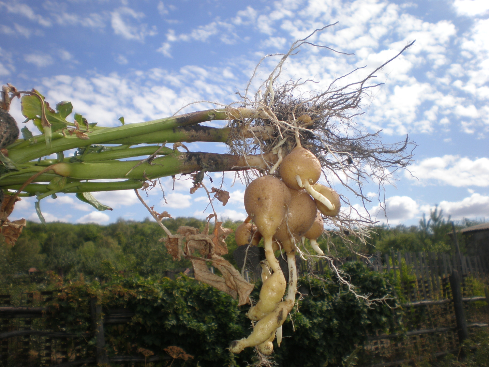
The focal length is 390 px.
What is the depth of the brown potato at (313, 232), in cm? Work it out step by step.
Edges: (318, 210), (318, 254)
Actual size ≈ 5.9 cm
Apparent size = 254 − 210 = 44 px
Depth = focal length × actual size ÷ apparent size = 390 × 5.9 ÷ 44 = 52.3 cm
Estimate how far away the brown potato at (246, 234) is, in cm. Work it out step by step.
Edges: (235, 235), (261, 235)
Actual size ≈ 3.6 cm
Apparent size = 261 − 235 = 26 px
Depth = focal length × actual size ÷ apparent size = 390 × 3.6 ÷ 26 = 54.0 cm
